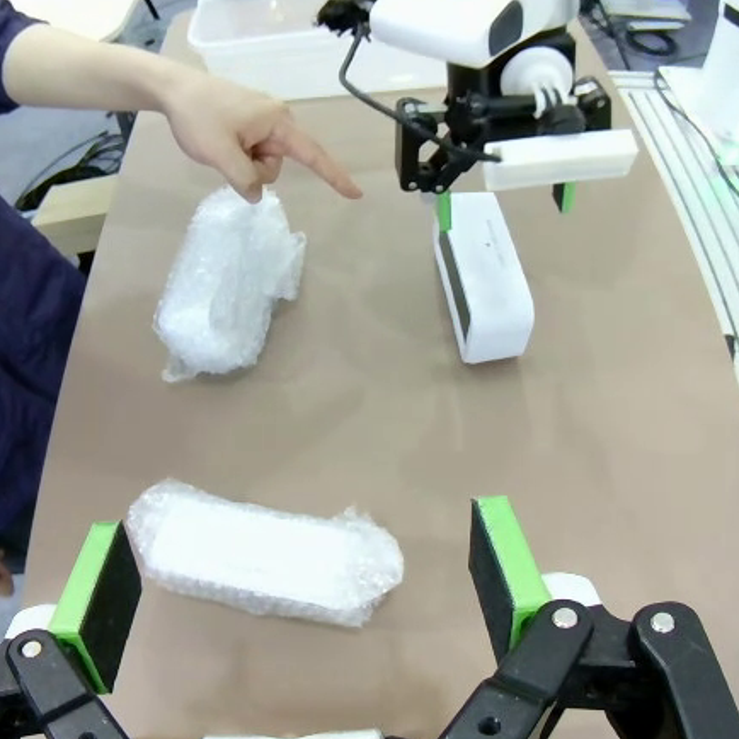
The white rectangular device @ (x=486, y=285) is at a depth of 0.44m.
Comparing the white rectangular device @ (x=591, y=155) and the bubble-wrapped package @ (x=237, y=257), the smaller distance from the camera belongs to the white rectangular device.
